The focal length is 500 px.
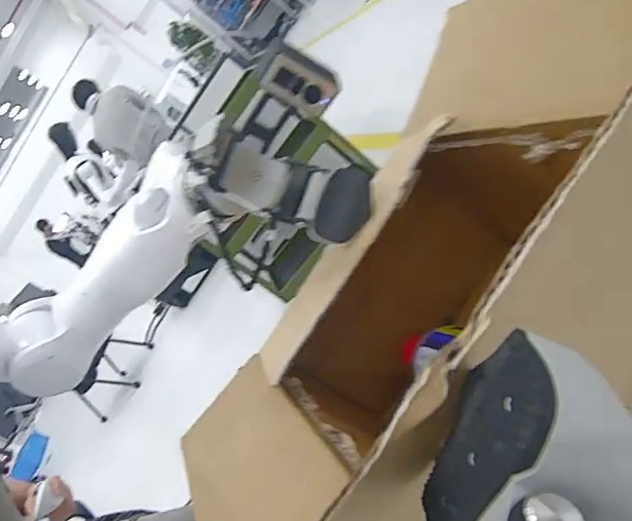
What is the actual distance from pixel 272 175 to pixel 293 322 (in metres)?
0.13

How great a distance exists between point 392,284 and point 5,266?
6.08 metres

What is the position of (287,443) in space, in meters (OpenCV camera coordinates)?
(-0.022, 0.129, 0.331)

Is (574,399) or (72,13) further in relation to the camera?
(72,13)

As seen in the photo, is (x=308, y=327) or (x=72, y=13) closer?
(x=308, y=327)

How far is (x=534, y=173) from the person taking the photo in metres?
0.38

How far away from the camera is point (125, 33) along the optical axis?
19.911 feet

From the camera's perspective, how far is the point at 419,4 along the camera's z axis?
3.60 meters

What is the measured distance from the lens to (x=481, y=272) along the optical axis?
1.666 ft

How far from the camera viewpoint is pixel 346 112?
342.5 cm

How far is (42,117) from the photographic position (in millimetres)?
5693

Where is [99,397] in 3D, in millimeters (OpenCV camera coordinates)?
(-1876, 1176, 3834)

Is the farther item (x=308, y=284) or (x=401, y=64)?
(x=401, y=64)

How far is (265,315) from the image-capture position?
2.46 meters

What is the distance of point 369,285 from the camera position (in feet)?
1.54

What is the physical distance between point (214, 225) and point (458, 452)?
41.1 centimetres

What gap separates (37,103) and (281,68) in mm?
6514

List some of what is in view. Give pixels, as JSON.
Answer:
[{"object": "can", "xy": [431, 341]}]
